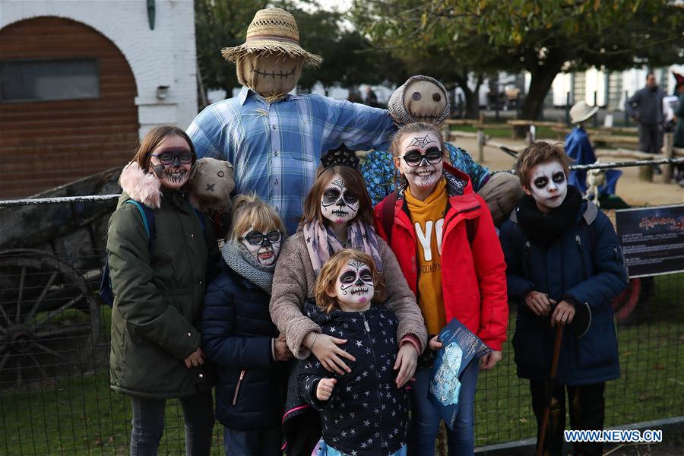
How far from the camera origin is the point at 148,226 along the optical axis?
3.13m

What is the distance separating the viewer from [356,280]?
293cm

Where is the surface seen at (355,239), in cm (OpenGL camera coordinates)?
(6, -5, -314)

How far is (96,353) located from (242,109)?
8.75 ft

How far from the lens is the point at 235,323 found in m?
3.17

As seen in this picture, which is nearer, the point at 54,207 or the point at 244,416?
the point at 244,416

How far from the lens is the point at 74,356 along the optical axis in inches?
215

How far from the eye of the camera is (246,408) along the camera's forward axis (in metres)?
3.17

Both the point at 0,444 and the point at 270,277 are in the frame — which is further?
the point at 0,444

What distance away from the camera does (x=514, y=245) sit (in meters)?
3.59

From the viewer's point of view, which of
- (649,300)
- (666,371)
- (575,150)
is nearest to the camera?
(666,371)

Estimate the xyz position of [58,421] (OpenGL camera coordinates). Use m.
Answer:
(-1.81, -1.24, -4.73)

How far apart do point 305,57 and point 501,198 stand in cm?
127

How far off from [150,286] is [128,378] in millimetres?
450

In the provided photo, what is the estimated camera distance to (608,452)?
4.40m

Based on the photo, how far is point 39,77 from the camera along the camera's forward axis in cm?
1109

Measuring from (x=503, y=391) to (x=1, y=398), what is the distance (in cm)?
367

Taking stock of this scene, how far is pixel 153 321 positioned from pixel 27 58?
30.2 ft

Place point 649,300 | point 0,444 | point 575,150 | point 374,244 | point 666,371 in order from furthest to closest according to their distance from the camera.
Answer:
1. point 575,150
2. point 649,300
3. point 666,371
4. point 0,444
5. point 374,244

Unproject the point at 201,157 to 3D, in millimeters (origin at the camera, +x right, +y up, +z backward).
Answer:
(-695, 347, -3652)

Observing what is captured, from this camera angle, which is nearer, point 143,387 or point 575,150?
point 143,387

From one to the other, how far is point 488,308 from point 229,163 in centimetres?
142

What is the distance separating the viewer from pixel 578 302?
3.39 metres
